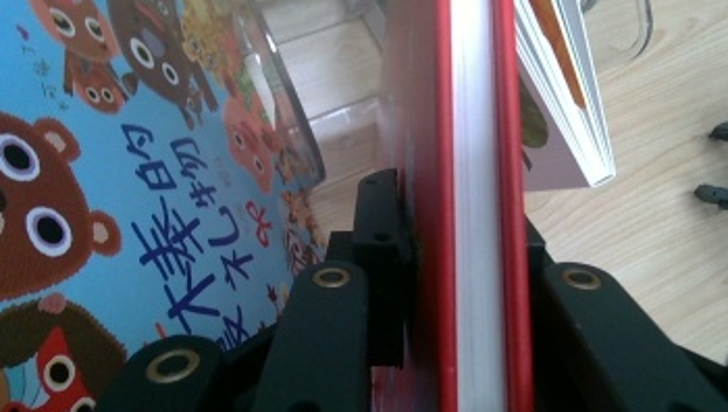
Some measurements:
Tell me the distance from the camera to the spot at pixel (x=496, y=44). 7.1 cm
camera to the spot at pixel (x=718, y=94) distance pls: 38.2 cm
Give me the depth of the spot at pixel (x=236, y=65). 27.0 cm
